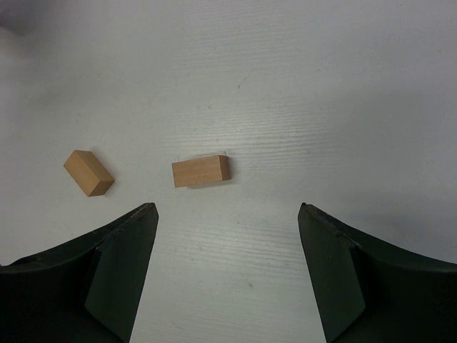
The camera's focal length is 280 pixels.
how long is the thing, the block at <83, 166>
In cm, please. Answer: 5.6 centimeters.
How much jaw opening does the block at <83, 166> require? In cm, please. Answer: 3.3 centimeters.
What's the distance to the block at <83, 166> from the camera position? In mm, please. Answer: 306 millimeters.
